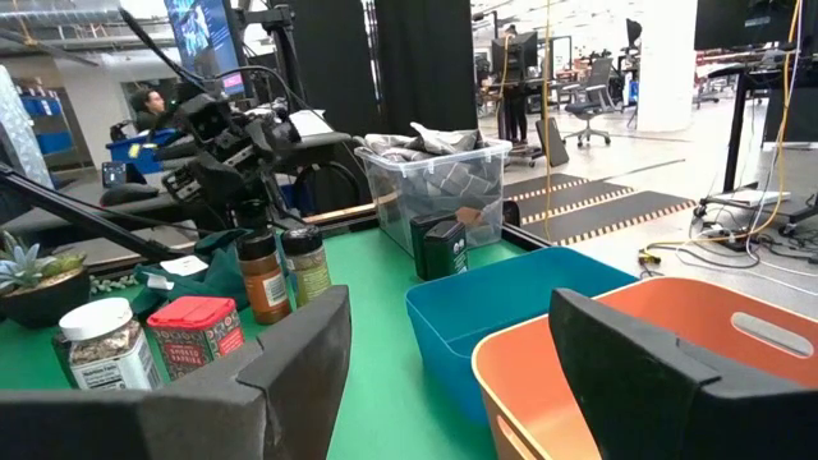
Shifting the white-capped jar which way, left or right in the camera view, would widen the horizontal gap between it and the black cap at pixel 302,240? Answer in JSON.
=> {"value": "left"}
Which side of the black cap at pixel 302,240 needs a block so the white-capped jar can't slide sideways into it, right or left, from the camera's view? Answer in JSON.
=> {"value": "left"}
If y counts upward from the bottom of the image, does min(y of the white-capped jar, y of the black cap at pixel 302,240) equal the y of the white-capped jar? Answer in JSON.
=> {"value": "yes"}
